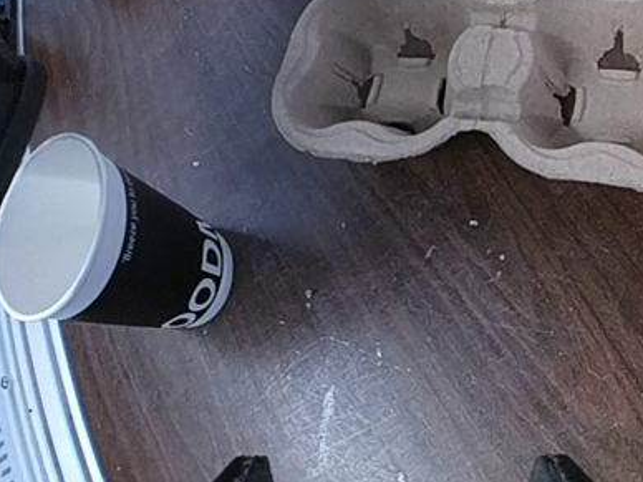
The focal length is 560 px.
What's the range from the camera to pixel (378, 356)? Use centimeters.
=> ~26.1 cm.
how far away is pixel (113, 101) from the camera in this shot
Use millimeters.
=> ~412 mm.
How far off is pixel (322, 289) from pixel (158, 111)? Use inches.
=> ~7.5 in.
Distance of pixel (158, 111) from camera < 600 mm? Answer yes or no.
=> Yes.
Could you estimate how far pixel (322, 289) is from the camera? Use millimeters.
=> ~284 mm.
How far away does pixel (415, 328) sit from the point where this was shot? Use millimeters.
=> ~256 mm.
